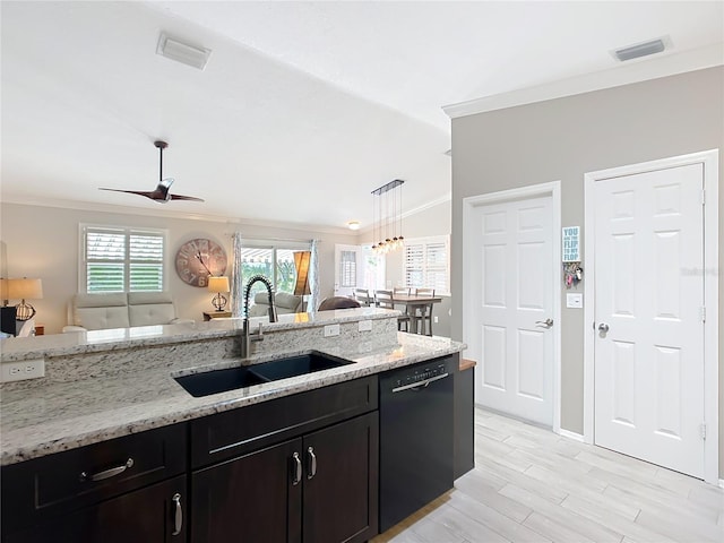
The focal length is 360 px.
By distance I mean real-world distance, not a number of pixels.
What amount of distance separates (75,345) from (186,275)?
5499 mm

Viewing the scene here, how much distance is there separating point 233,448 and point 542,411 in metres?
2.86

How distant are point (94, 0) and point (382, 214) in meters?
6.06

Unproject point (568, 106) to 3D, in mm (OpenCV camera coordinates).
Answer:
(1691, -1348, 2930)

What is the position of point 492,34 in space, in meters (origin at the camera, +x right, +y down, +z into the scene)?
(0.86, -1.56, 2.36)

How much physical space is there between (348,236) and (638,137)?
21.9 ft

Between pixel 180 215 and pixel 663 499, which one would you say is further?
pixel 180 215

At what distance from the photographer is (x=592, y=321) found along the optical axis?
9.21 ft

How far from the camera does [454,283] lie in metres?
3.66

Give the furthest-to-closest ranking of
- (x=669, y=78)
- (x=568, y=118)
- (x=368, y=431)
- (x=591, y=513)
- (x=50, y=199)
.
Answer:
(x=50, y=199)
(x=568, y=118)
(x=669, y=78)
(x=591, y=513)
(x=368, y=431)

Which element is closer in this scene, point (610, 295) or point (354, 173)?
point (610, 295)

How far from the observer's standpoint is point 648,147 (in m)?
2.54

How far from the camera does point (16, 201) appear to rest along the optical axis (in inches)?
200

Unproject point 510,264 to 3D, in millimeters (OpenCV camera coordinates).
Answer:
(1392, -69, 3346)

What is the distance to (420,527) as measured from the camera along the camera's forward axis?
1.91 meters

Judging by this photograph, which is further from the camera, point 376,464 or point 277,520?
point 376,464

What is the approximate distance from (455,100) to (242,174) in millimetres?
3153

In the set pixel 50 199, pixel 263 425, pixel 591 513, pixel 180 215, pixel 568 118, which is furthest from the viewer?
pixel 180 215

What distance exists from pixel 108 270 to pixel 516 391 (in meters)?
6.14

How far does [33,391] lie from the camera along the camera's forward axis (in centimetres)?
126

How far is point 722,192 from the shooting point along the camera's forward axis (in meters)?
2.27

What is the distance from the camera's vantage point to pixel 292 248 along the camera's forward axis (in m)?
7.85

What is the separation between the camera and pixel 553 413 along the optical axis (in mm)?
3047
